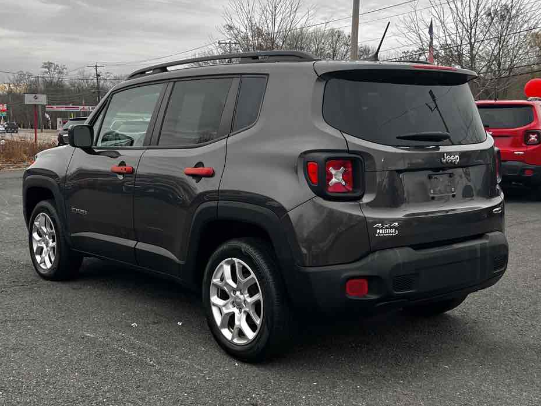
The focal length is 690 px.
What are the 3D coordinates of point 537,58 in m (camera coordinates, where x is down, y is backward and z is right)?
(-8.69, -41.92, 16.05)

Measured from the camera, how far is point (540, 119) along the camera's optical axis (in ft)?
38.6

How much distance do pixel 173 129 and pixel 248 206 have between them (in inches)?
43.6

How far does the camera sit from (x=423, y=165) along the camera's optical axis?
4003 millimetres

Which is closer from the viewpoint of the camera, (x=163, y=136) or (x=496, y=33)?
(x=163, y=136)

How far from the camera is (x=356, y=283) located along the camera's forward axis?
3.74 meters

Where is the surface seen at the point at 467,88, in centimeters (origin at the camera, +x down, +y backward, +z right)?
(-76, -460, 130)

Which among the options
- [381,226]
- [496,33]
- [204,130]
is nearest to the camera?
[381,226]

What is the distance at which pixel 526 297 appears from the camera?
5804 millimetres

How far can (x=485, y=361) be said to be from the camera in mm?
4244

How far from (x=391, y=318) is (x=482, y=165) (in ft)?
4.48

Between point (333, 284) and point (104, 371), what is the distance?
1.43 m

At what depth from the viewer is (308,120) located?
389 cm

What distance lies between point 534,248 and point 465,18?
62.2 ft

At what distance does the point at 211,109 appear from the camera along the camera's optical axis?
4.52 m

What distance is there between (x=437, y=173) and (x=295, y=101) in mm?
948

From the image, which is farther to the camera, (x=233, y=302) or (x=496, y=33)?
(x=496, y=33)

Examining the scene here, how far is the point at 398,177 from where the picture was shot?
389cm

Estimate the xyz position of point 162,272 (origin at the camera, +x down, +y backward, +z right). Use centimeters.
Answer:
(49, -478, -76)

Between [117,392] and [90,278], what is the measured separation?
2.81m

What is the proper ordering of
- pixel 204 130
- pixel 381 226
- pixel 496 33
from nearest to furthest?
pixel 381 226 < pixel 204 130 < pixel 496 33

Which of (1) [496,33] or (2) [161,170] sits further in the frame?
(1) [496,33]

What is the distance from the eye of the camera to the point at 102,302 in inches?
217
